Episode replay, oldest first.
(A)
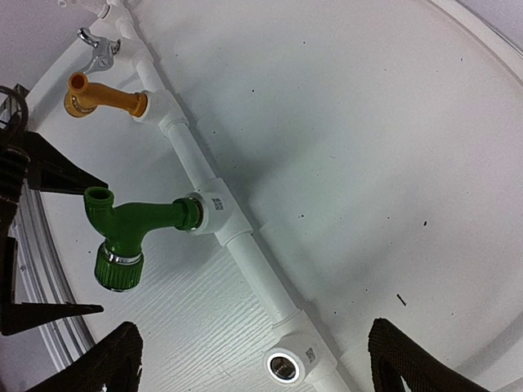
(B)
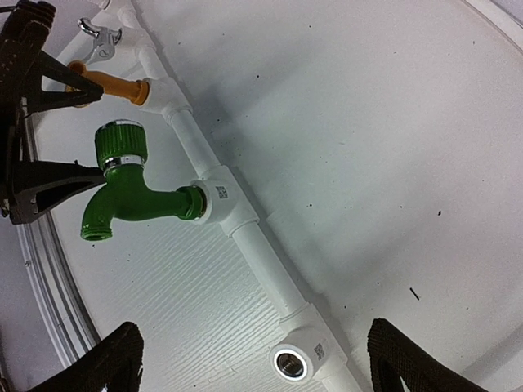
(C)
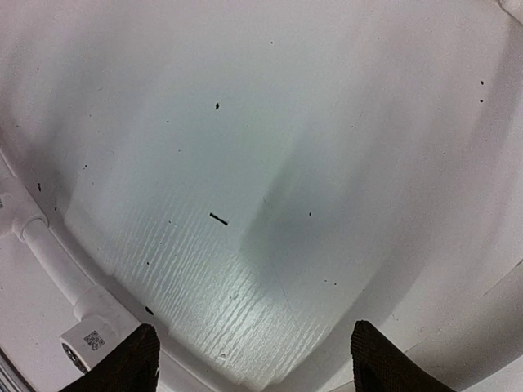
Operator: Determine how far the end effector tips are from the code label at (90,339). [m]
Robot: 0.118 m
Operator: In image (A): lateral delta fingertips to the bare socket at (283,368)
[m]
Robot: 0.020 m to the right
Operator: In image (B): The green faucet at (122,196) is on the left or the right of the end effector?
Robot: left
